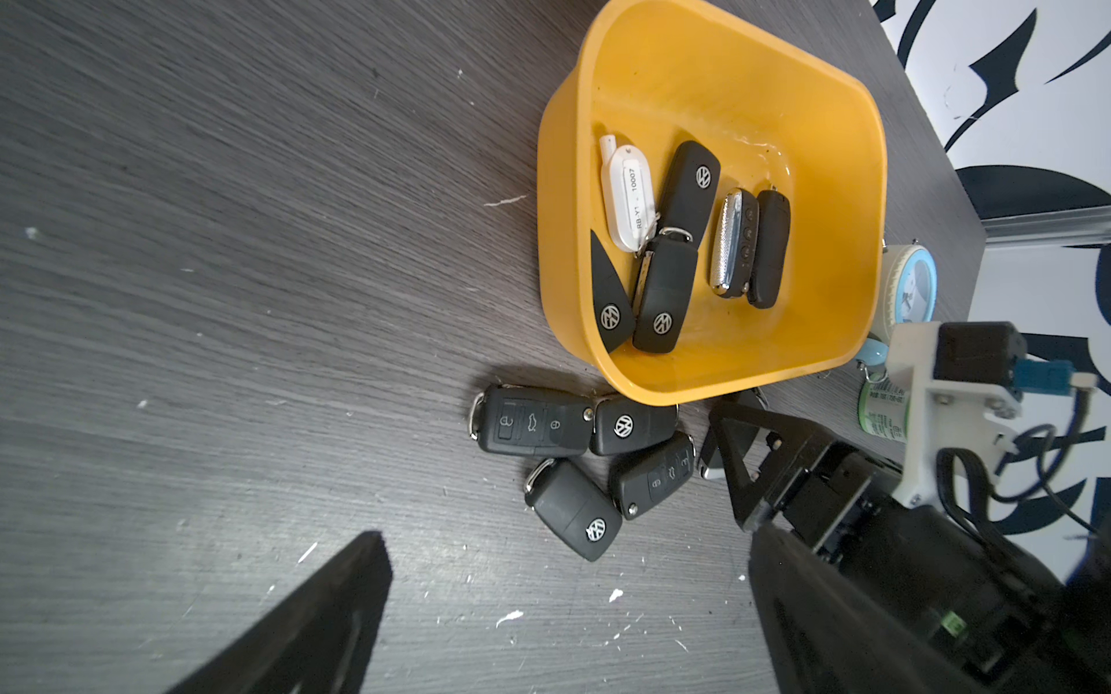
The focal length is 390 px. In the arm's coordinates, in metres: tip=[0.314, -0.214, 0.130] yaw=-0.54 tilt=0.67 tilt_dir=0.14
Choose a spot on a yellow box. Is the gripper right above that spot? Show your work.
Yellow box: pixel (680, 73)
Spot straight below the gripper: (442, 430)
Gap right in the picture ~ 0.118 m
Gap up in the picture ~ 0.173 m
Picture right, in the arm's axes = (cos(yaw), sin(yaw)) = (cos(-0.54), sin(-0.54)) = (0.858, -0.514)
Picture up, in the arm's axes = (-sin(yaw), cos(yaw)) = (0.514, 0.858)
Move = gap right * picture right + gap up * picture up = 0.118 * (0.858, -0.514) + 0.173 * (0.514, 0.858) = (0.190, 0.088) m
Target = tip + move = (0.314, -0.214) + (0.190, 0.088) = (0.504, -0.126) m
Distance to move = sqrt(0.190**2 + 0.088**2) = 0.209 m
Lined up (within 0.02 m)? 0.209 >= 0.02, so no
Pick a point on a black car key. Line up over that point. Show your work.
Black car key: pixel (569, 502)
Spot straight below the gripper: (442, 430)
Gap right in the picture ~ 0.063 m
Gap up in the picture ~ -0.044 m
Picture right, in the arm's axes = (cos(yaw), sin(yaw)) = (cos(-0.54), sin(-0.54)) = (0.858, -0.514)
Picture up, in the arm's axes = (-sin(yaw), cos(yaw)) = (0.514, 0.858)
Move = gap right * picture right + gap up * picture up = 0.063 * (0.858, -0.514) + (-0.044) * (0.514, 0.858) = (0.031, -0.070) m
Target = tip + move = (0.314, -0.214) + (0.031, -0.070) = (0.345, -0.284) m
Distance to move = sqrt(0.031**2 + (-0.070)**2) = 0.077 m
Lined up already (within 0.02 m)? 0.077 >= 0.02, so no
